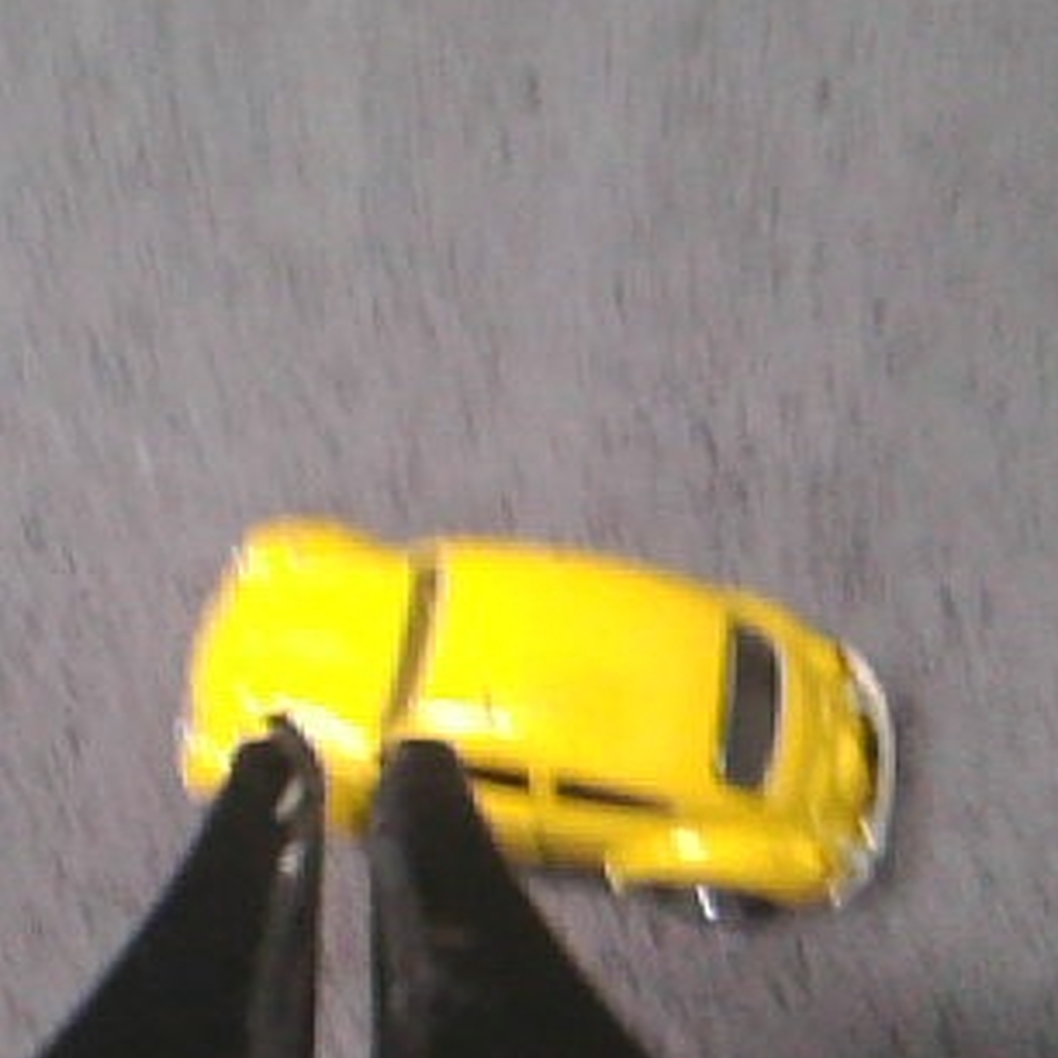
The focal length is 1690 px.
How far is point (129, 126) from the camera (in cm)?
34.9
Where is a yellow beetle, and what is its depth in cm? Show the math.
Pixel: (651, 727)
Edges: (201, 628), (891, 791)
Apparent span = √((891 − 201)² + (791 − 628)²) = 709 px
Actual span ≈ 10.8 cm
Distance from the camera = focal length × actual span ÷ apparent span = 1690 × 10.8 ÷ 709 = 25.7 cm
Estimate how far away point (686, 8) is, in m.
0.354
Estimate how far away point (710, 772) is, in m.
0.237
